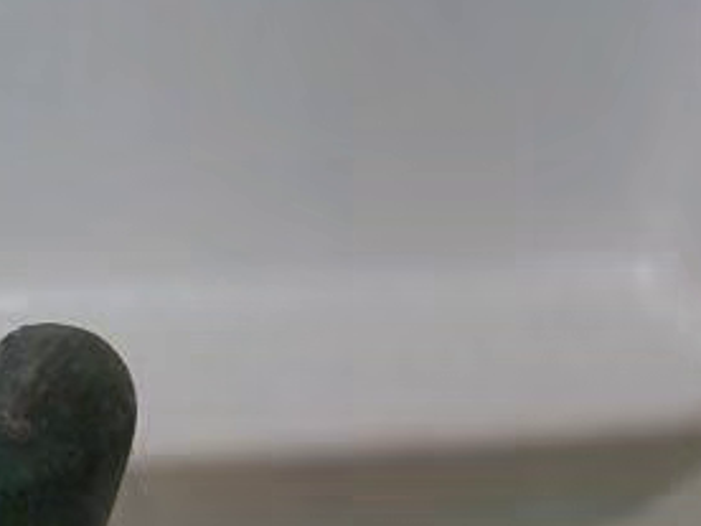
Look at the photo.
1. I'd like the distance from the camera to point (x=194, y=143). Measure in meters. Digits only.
0.262
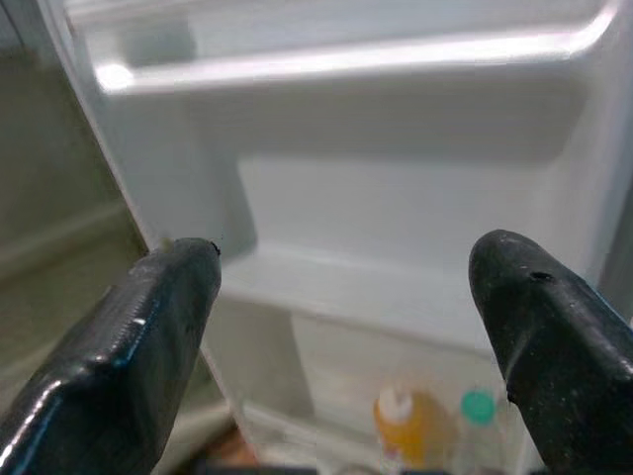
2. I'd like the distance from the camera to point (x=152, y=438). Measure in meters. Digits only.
0.068
